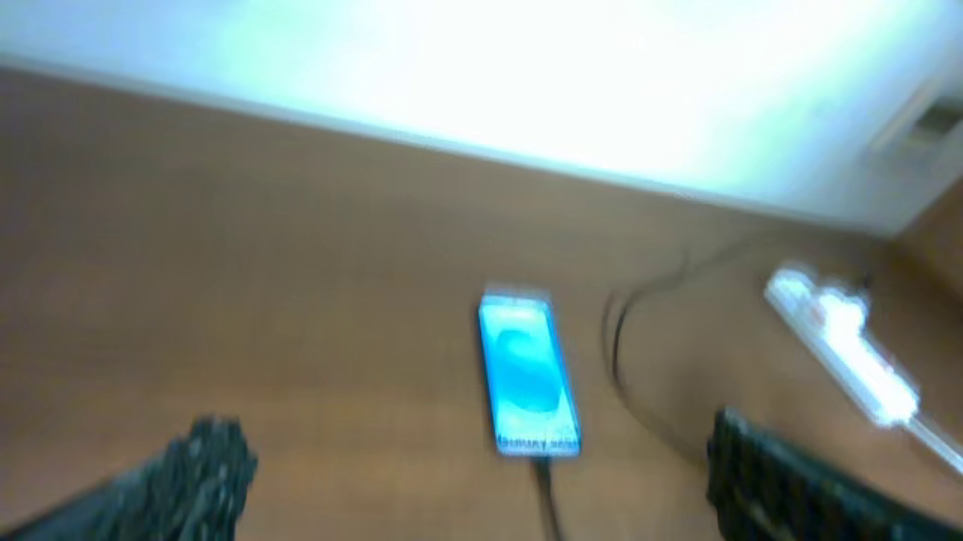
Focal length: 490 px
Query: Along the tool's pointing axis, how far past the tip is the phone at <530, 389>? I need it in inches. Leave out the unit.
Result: 10.4
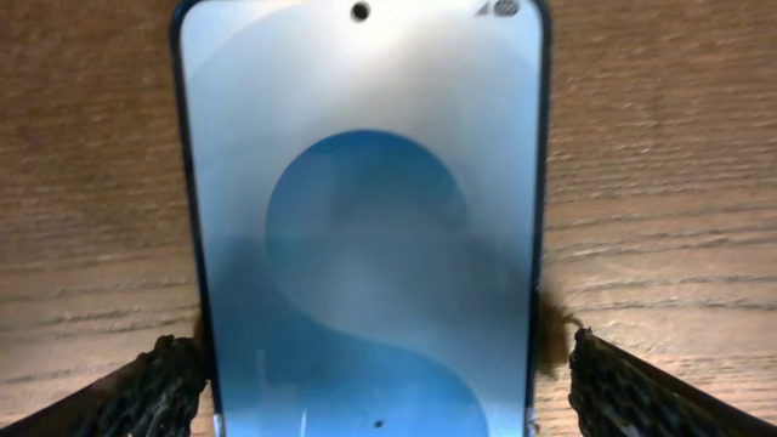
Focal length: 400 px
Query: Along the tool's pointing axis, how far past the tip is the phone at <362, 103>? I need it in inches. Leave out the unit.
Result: 0.8
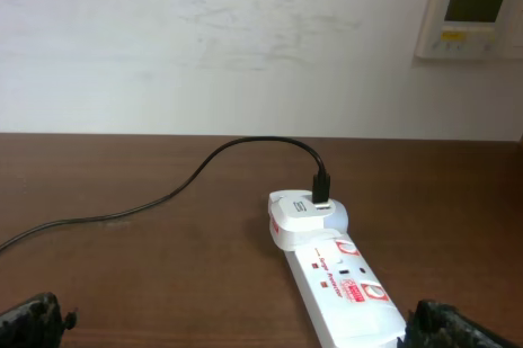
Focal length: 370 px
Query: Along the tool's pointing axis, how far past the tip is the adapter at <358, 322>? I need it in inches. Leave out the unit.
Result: 5.1
